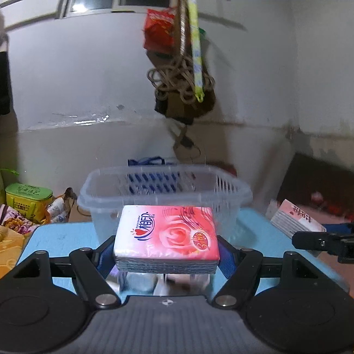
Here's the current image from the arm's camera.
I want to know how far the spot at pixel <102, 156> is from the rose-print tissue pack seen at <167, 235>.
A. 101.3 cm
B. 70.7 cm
A

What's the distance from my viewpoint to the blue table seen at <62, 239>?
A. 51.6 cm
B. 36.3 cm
B

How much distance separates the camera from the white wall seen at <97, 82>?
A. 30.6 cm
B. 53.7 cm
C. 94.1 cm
C

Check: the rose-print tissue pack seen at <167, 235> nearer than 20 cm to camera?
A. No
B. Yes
B

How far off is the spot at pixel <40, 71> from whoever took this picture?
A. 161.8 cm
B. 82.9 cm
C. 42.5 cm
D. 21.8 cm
B

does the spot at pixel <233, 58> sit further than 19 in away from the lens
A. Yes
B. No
A

